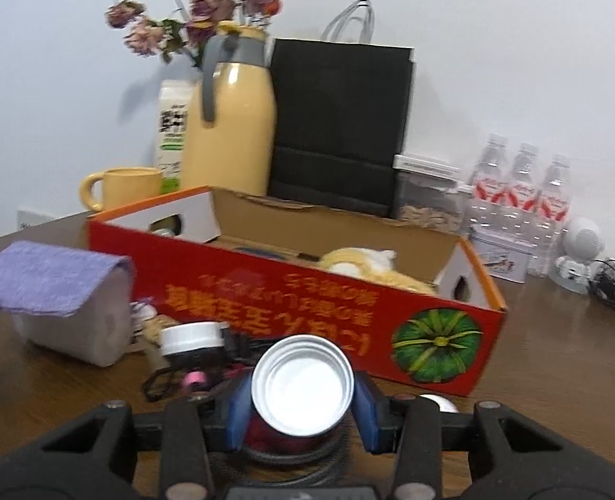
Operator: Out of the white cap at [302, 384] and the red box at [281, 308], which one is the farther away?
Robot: The red box
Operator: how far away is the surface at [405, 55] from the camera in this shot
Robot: 54.2 cm
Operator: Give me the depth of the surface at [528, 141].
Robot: 61.5 cm
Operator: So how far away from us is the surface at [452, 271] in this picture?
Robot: 40.7 cm
